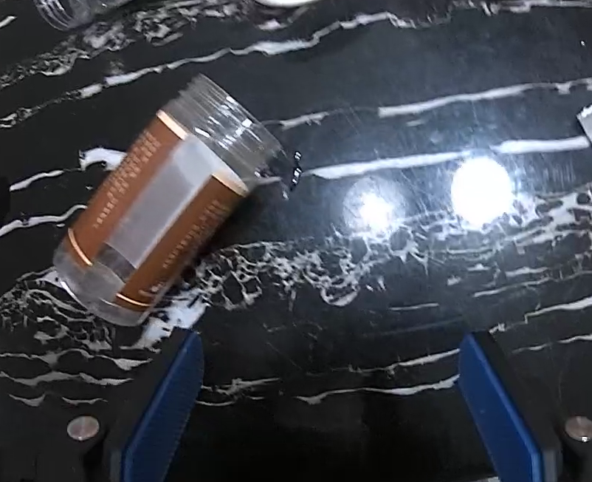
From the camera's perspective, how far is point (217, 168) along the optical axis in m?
0.198

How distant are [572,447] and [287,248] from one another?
0.186 m

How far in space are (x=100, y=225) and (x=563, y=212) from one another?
0.234m

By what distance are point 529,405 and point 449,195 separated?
0.160 metres

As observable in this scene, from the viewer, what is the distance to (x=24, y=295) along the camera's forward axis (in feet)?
0.904

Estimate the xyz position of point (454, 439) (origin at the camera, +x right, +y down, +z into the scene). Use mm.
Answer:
(82, 107, 216)

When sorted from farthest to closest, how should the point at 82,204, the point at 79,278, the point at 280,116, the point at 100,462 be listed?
1. the point at 82,204
2. the point at 280,116
3. the point at 79,278
4. the point at 100,462

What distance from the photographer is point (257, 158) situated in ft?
0.696

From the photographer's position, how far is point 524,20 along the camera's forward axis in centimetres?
22.3

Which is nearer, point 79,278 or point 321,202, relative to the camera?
point 79,278

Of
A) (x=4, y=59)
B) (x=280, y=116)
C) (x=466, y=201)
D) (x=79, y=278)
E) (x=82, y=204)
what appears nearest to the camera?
(x=79, y=278)

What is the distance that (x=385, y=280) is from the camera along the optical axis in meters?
0.229

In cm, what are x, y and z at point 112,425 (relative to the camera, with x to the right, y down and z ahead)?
(-3.8, 3.8, 8.2)

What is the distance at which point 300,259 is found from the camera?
0.239 meters

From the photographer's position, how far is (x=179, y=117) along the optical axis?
0.644 ft

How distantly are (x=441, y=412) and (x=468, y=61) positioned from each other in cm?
19.3

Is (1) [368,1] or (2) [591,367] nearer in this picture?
(2) [591,367]

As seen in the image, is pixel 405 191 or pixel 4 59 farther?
pixel 4 59

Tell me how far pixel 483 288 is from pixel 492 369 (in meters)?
0.134

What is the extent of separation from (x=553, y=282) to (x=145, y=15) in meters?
0.306

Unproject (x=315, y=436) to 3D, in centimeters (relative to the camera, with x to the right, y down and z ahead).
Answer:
(0.9, 10.6, 23.0)

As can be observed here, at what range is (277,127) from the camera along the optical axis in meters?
0.247

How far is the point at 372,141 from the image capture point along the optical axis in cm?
23.6
